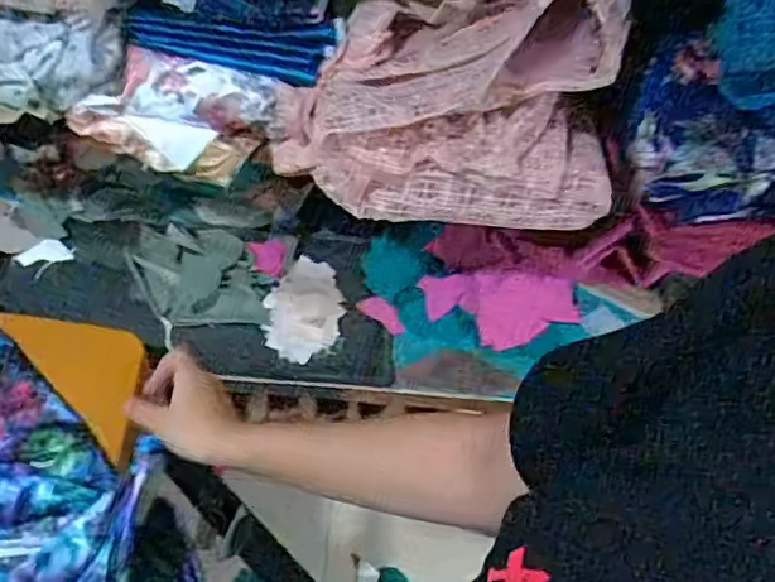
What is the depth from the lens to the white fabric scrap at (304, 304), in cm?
91.4
